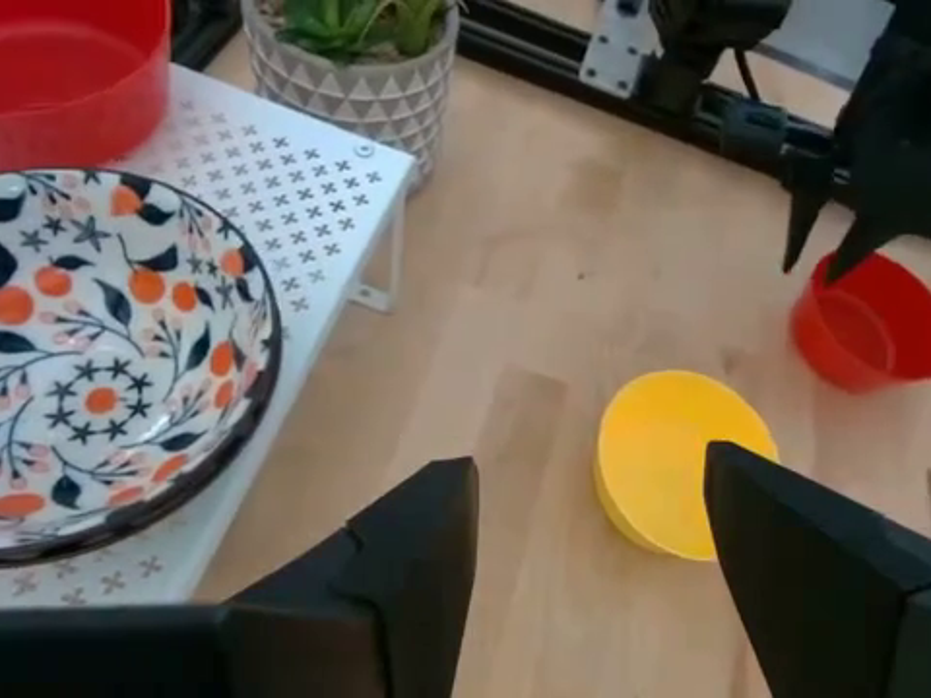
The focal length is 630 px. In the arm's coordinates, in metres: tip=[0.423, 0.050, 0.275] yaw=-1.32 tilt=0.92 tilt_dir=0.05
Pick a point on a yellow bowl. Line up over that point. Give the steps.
Yellow bowl: pixel (672, 413)
Going straight down, the gripper lands at: (423, 651)
Error right in the image ≈ 0.153 m
Error up in the image ≈ 0.149 m
Image right, in the arm's axes = (cos(yaw), sin(yaw)) = (cos(-1.32), sin(-1.32)) = (0.248, -0.969)
Image up, in the arm's axes = (-sin(yaw), cos(yaw)) = (0.969, 0.248)
Move = error right × image right + error up × image up = 0.153 × (0.248, -0.969) + 0.149 × (0.969, 0.248) = (0.182, -0.111) m
New position = tip + move = (0.423, 0.050) + (0.182, -0.111) = (0.605, -0.061) m
Length of the move = √(0.182² + (-0.111)²) = 0.213 m
Lined up already (within 0.02 m)? 0.213 ≥ 0.02, so no
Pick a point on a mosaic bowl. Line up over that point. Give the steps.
Mosaic bowl: pixel (94, 336)
Going straight down, the gripper lands at: (423, 651)
Error right in the image ≈ -0.138 m
Error up in the image ≈ 0.080 m
Image right, in the arm's axes = (cos(yaw), sin(yaw)) = (cos(-1.32), sin(-1.32)) = (0.248, -0.969)
Image up, in the arm's axes = (-sin(yaw), cos(yaw)) = (0.969, 0.248)
Move = error right × image right + error up × image up = -0.138 × (0.248, -0.969) + 0.080 × (0.969, 0.248) = (0.043, 0.154) m
New position = tip + move = (0.423, 0.050) + (0.043, 0.154) = (0.466, 0.204) m
Length of the move = √(0.043² + 0.154²) = 0.160 m
Lined up already (within 0.02 m)? 0.160 ≥ 0.02, so no
